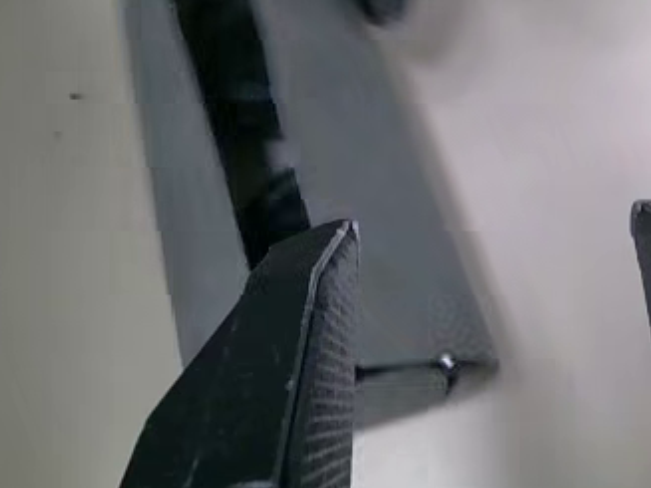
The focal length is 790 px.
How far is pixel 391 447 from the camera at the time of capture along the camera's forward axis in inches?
7.64

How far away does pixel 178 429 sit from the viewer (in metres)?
0.066

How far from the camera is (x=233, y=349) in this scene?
0.071 meters

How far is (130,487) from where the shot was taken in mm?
63

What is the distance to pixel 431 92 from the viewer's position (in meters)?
0.247

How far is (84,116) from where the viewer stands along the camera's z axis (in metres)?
0.239

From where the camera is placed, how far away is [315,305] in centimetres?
7.5
